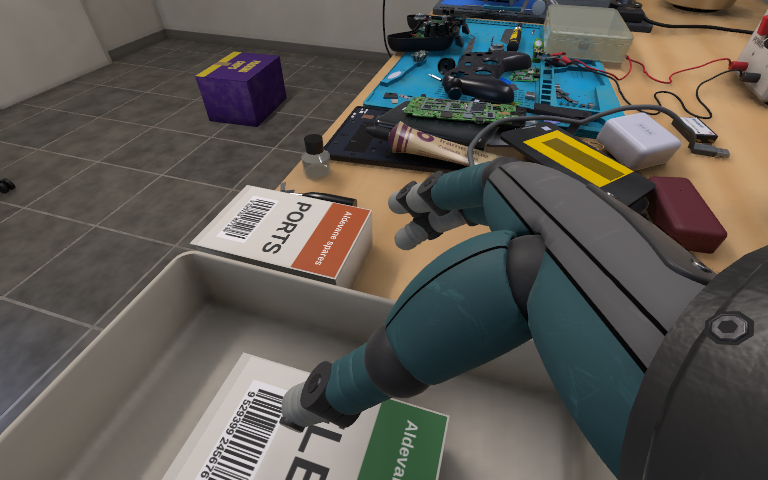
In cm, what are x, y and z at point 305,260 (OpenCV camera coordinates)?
(-5.0, 1.3, 24.2)

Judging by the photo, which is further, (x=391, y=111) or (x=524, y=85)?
(x=524, y=85)

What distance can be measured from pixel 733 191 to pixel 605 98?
0.19 metres

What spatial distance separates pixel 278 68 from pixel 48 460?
2.27 m

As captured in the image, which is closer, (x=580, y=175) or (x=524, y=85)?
(x=580, y=175)

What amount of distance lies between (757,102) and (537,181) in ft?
2.07

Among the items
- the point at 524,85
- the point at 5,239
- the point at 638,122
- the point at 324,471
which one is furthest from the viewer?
the point at 5,239

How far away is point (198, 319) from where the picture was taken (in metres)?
0.24

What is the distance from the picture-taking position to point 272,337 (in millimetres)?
237

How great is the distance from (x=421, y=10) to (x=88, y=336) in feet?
8.04

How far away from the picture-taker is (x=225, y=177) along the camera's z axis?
168.2 centimetres

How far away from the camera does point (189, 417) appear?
0.20 m

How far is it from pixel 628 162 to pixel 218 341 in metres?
0.39

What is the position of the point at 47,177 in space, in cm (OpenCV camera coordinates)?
(-146.9, -27.3, 167.4)

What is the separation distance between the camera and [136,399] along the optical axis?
0.21m

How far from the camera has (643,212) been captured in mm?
334

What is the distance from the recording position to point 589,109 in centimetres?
46.4

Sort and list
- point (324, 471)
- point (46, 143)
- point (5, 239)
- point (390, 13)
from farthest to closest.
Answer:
point (390, 13) > point (46, 143) > point (5, 239) > point (324, 471)

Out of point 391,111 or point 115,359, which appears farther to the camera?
point 391,111

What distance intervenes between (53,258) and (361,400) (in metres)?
1.67

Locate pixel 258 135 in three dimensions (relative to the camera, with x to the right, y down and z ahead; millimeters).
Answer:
(-640, -533, 1956)

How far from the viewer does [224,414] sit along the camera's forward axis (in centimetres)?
16.9

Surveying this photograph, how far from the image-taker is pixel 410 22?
0.70m
